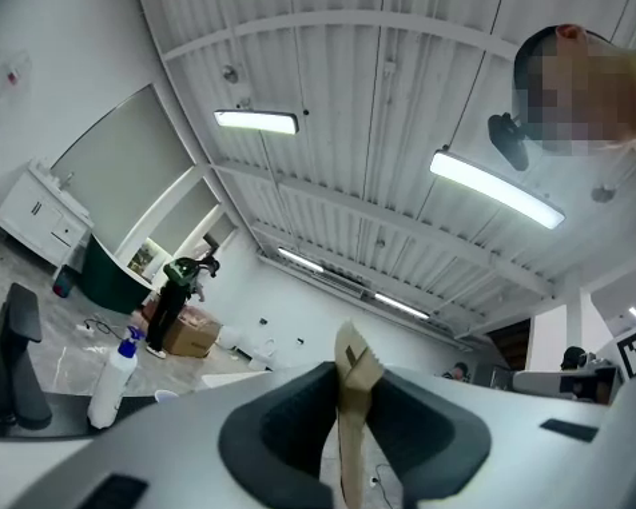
Which has more distance from the camera: pixel column 477, row 177 or pixel column 173, row 227? Return JSON.
=> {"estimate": "pixel column 173, row 227"}
Which has more distance from the camera: pixel column 178, row 255 or pixel column 384, row 197? Return JSON.
=> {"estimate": "pixel column 178, row 255"}
Which has more distance from the camera: pixel column 401, row 293 or pixel column 290, row 277? Return JSON.
=> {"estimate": "pixel column 290, row 277"}
pixel column 324, row 348 further than 20 feet from cam
Return JSON.
=> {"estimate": false}
